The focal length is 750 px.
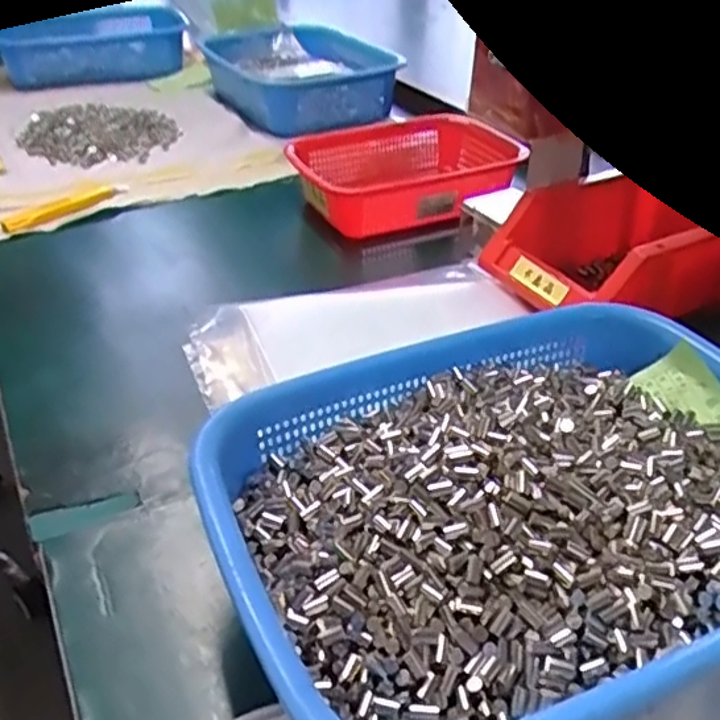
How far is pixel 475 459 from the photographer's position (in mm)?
339

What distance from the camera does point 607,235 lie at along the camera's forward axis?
1.997ft

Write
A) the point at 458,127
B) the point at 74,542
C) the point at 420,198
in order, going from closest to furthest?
1. the point at 74,542
2. the point at 420,198
3. the point at 458,127

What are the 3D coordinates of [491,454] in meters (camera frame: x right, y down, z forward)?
(0.060, 0.043, 0.343)

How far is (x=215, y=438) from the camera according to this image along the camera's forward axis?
350 mm

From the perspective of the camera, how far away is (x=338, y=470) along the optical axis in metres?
0.362

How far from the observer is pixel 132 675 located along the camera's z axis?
1.084 feet

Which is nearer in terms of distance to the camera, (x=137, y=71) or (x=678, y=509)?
(x=678, y=509)

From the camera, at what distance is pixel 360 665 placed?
0.285 meters

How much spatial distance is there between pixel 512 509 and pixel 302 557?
3.63 inches

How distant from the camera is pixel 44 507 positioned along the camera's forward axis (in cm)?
41.5

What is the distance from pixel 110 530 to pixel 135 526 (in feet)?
0.042

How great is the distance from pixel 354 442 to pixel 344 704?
0.435 ft

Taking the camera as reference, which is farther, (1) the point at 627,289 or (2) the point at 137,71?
(2) the point at 137,71

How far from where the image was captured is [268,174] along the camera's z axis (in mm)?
826

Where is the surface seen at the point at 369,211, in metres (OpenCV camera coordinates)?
(0.009, -0.131, 0.662)

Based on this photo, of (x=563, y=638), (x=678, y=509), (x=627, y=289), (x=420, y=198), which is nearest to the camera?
(x=563, y=638)

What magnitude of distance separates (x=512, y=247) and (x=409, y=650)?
0.354 m

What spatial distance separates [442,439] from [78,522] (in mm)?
202

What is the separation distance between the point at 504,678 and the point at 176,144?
764 mm

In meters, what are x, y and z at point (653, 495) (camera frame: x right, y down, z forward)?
(0.133, 0.061, 0.339)

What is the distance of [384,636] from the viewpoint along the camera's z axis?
0.953ft
